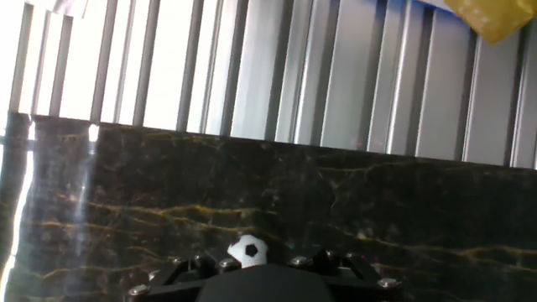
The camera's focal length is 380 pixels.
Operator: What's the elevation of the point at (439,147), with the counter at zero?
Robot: approx. 0mm
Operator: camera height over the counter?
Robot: approx. 330mm
